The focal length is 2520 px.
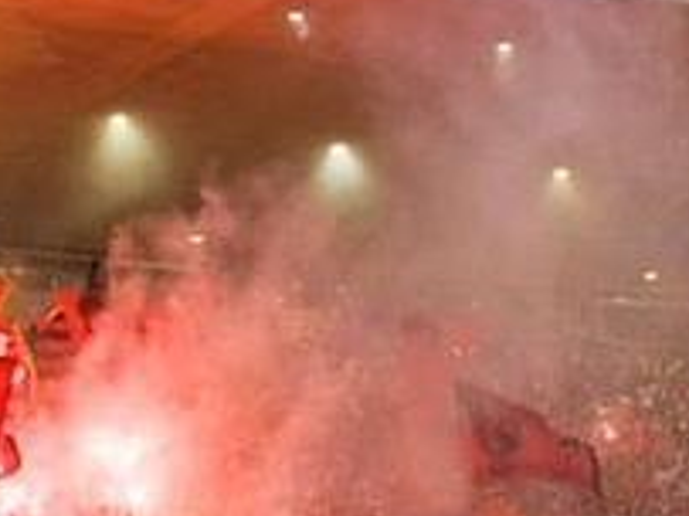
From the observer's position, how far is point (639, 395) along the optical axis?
44.2m

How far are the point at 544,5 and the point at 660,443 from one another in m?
9.96

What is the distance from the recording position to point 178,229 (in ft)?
134

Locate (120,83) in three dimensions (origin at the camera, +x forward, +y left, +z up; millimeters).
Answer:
(35561, 3174, 2481)

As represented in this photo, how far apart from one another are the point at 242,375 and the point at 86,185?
3845 mm

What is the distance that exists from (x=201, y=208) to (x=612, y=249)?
314 inches

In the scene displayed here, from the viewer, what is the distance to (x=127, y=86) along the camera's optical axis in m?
35.7

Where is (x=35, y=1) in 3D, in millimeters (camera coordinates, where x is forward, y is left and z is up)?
(32110, 3961, 3294)

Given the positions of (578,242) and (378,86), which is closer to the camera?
(378,86)

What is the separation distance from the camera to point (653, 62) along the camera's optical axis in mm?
37747

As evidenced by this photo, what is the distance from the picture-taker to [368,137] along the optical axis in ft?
128

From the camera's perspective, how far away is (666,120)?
132ft

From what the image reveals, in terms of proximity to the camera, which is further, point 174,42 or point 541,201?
point 541,201

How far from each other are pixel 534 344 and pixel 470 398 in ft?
30.4

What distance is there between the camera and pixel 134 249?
134 ft

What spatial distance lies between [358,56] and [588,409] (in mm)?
9771

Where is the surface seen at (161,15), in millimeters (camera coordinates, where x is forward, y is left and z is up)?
(33137, 2417, 3207)

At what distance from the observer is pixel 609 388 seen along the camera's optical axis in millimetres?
43994

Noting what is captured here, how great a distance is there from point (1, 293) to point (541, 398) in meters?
12.8

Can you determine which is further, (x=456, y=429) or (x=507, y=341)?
(x=507, y=341)

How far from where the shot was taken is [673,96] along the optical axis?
3926 centimetres
